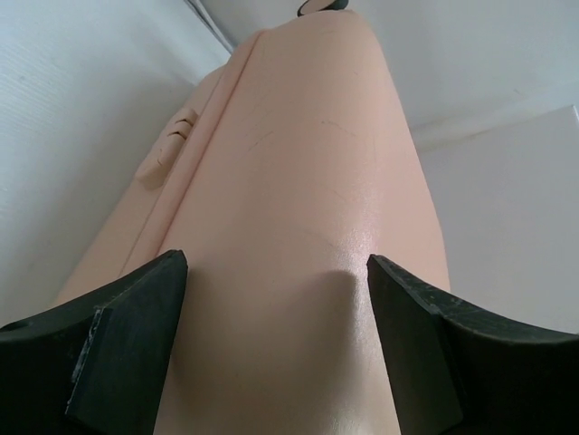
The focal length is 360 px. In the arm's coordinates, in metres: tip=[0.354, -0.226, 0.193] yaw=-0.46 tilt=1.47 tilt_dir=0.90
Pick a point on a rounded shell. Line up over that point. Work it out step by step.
Rounded shell: at (298, 181)
Spot straight below the gripper: (278, 261)
Error right in the picture ≈ -0.001 m
Error up in the picture ≈ 0.035 m
Picture right, in the arm's axes = (cos(yaw), sin(yaw)) = (cos(-0.46), sin(-0.46)) = (0.896, -0.444)
Picture up, in the arm's axes = (-sin(yaw), cos(yaw)) = (0.444, 0.896)
Move = error right × picture right + error up × picture up = -0.001 × (0.896, -0.444) + 0.035 × (0.444, 0.896) = (0.015, 0.032) m
Target = tip + move = (0.354, -0.226) + (0.015, 0.032) = (0.369, -0.194) m
Distance to move = √(0.015² + 0.032²) = 0.035 m
Already lined up (within 0.02 m)? 0.035 ≥ 0.02, so no
